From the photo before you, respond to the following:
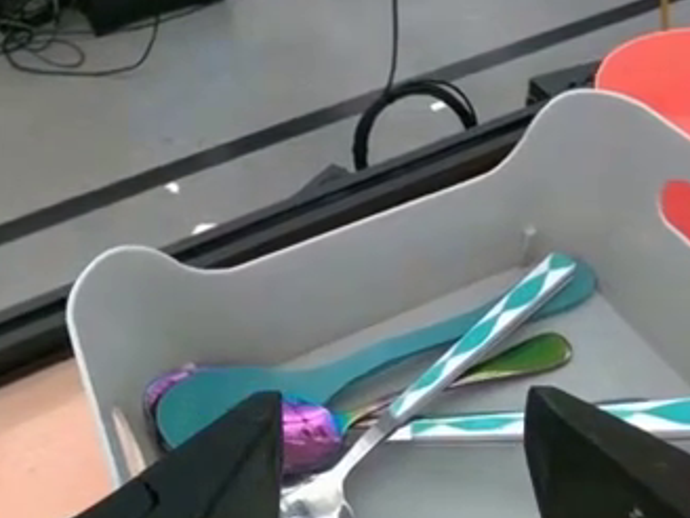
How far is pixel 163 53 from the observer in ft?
6.859

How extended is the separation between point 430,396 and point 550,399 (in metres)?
0.143

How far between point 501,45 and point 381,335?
76.02 inches

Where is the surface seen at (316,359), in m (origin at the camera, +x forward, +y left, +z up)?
(0.256, 0.011, -0.038)

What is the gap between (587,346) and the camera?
264mm

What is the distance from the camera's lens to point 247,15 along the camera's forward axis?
7.271 ft

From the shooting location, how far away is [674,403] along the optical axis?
214 millimetres

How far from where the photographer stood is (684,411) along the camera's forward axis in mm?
209

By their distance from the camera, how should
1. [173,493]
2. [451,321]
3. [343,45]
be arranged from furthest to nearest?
[343,45]
[451,321]
[173,493]

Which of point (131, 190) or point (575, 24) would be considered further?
point (575, 24)

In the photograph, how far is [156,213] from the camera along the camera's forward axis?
159.9 centimetres

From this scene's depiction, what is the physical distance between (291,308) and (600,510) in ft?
0.554

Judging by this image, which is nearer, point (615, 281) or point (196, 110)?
point (615, 281)

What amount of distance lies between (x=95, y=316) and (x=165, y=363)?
3.9 cm

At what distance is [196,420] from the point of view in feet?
0.704

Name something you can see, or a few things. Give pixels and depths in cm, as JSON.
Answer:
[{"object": "white cutlery caddy", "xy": [541, 329], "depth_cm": 26.8}]

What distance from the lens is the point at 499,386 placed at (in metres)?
0.253

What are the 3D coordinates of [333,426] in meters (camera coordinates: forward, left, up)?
(0.223, 0.004, -0.055)
